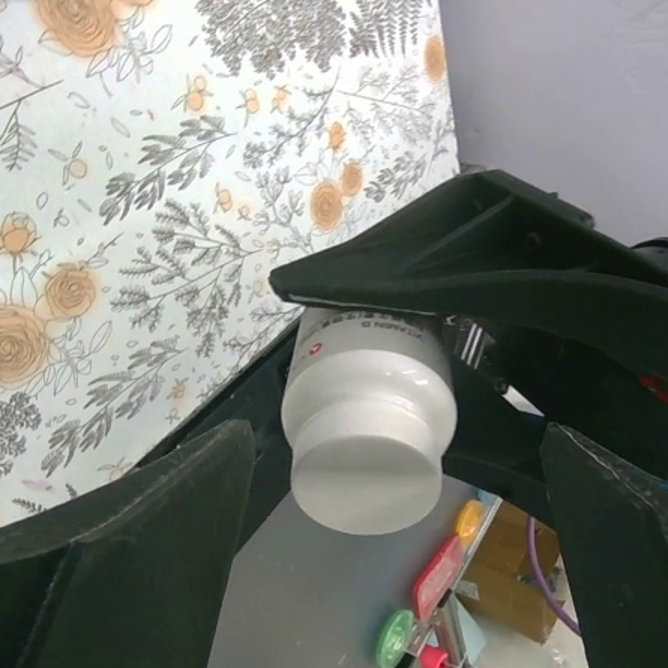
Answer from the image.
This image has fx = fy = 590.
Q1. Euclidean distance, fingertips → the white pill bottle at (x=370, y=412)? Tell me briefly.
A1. The gap between the jaw tips and the white pill bottle at (x=370, y=412) is about 10mm.

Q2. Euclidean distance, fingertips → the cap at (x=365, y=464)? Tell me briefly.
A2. Measured from the fingertips, the cap at (x=365, y=464) is 11mm away.

